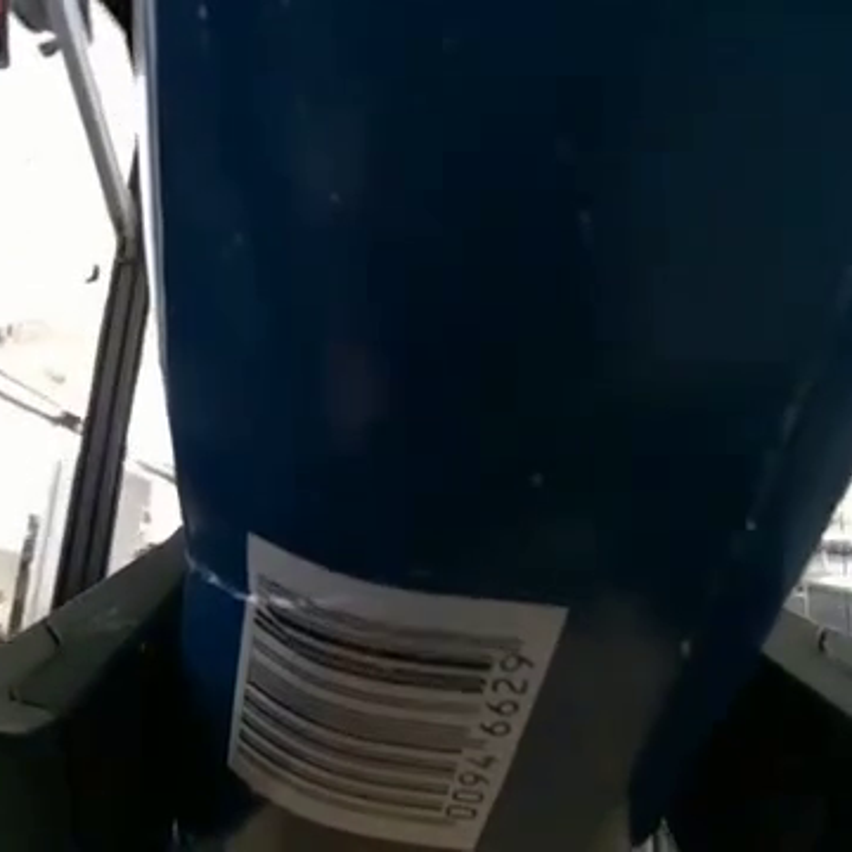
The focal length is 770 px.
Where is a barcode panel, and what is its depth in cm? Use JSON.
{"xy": [398, 687], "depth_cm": 6.6}
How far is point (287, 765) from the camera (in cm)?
7.2
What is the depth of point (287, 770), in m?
0.07
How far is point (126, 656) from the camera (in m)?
0.07
